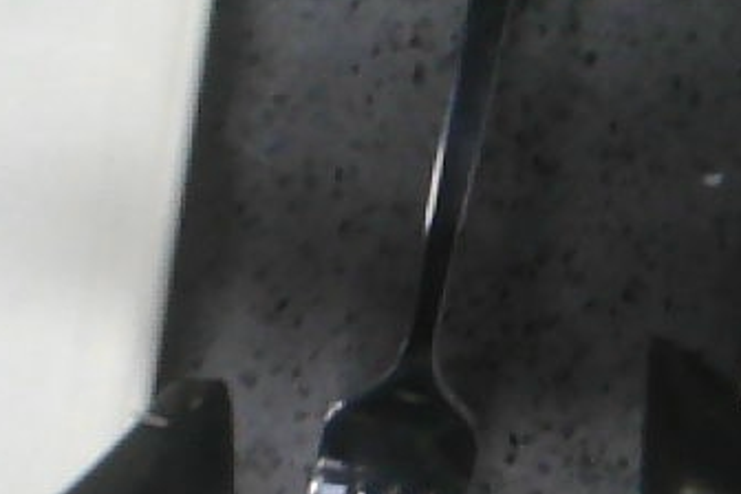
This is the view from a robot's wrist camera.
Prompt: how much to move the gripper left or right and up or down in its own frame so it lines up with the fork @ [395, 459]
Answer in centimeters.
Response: 0.8 to the left, then 3.5 down

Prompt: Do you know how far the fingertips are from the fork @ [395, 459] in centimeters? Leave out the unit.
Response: 5.9

